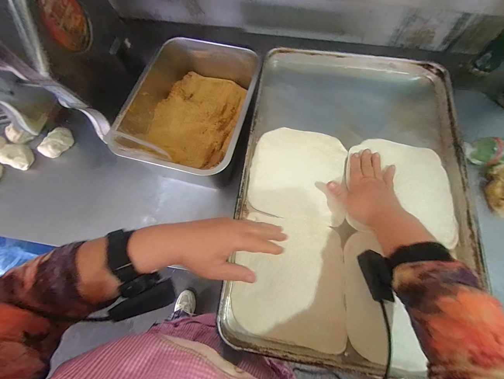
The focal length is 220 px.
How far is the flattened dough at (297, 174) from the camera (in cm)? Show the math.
Endpoints: (249, 177), (343, 177)
True size ≈ 18.4 cm
Size in the image = 343 − 249 = 94 px
Distance from the camera = focal length × true size / size in the image = 220 × 18.4 / 94 = 43.1 cm
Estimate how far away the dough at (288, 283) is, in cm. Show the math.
Endpoints: (288, 219), (288, 343)
True size ≈ 20.7 cm
Size in the image = 343 − 219 = 124 px
Distance from the camera = focal length × true size / size in the image = 220 × 20.7 / 124 = 36.7 cm
